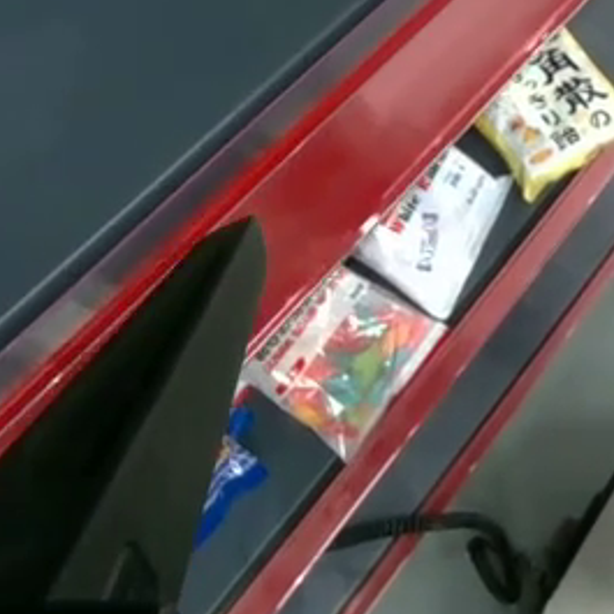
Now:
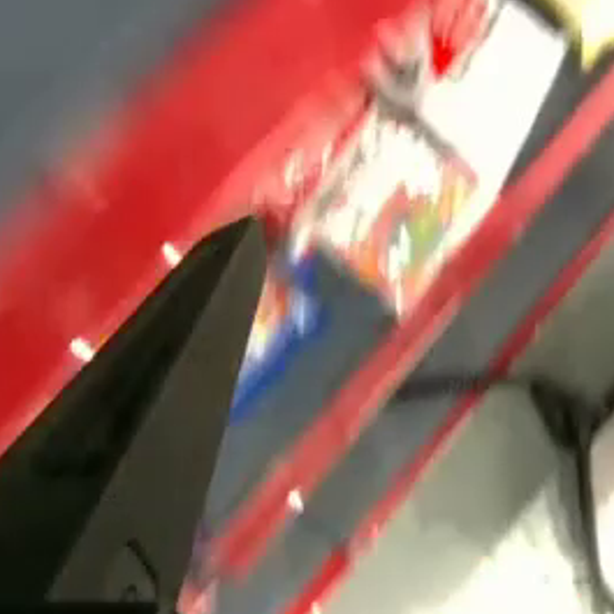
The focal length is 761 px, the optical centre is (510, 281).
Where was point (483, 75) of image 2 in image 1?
[428, 214]
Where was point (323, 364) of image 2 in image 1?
[258, 523]
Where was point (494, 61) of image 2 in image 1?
[439, 201]
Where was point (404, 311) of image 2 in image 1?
[346, 453]
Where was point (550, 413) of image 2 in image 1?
[491, 567]
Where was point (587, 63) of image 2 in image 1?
[530, 203]
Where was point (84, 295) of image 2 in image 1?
hidden
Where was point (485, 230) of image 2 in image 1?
[432, 371]
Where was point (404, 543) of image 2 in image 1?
out of view
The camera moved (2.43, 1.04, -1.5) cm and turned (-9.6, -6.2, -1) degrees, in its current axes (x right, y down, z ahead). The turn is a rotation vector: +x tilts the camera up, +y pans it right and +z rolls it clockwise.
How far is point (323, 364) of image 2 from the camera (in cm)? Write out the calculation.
Match in image 1: (258, 523)
Lens distortion: small
Without the rotation = (258, 523) rotated by (9.6, 6.2, 1) degrees = (351, 380)
Disparity in x = 351 - 323 = 28 px
Pixels from centre = 351 - 510 = -159 px
Depth = (focal length * move right - pixels from centre * move ahead) / disparity = (761 * 2.43 - (-159) * (-1.5)) / 28 = (1849.23 - 238.5) / 28 = 1610.73 / 28 = 57.5 cm
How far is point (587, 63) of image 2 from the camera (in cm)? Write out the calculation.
Match in image 1: (530, 203)
Lens distortion: small
Without the rotation = (530, 203) rotated by (9.6, 6.2, 1) degrees = (618, 70)
Disparity in x = 618 - 587 = 31 px
Pixels from centre = 618 - 510 = 108 px
Depth = (focal length * move right - pixels from centre * move ahead) / disparity = (761 * 2.43 - 108 * (-1.5)) / 31 = (1849.23 - (-162)) / 31 = 2011.23 / 31 = 64.9 cm
